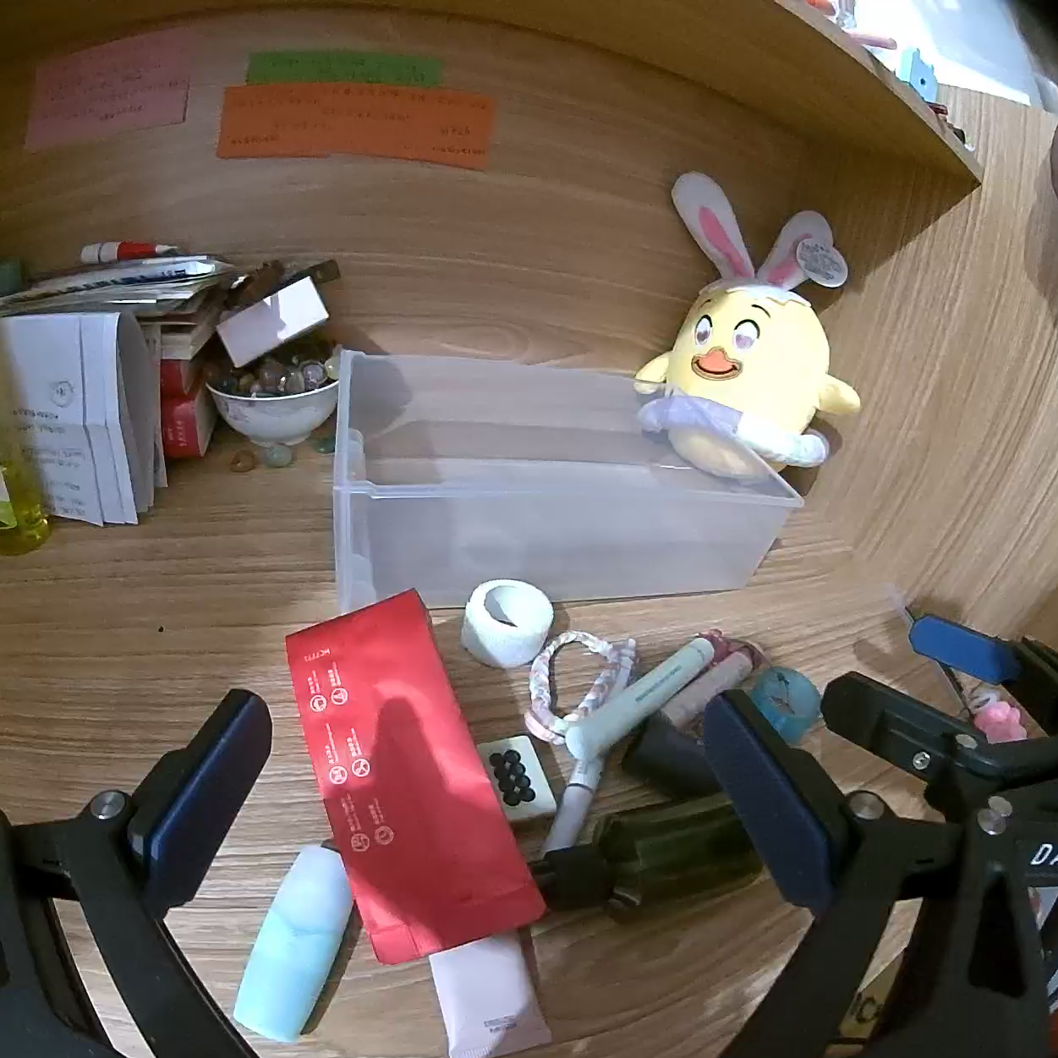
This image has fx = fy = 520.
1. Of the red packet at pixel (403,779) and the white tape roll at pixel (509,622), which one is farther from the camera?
white tape roll
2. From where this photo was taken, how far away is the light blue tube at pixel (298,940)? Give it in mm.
117
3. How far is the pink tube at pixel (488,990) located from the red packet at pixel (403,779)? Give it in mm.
77
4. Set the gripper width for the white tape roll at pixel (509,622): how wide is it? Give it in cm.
3.9
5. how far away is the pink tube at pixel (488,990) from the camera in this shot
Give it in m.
0.118
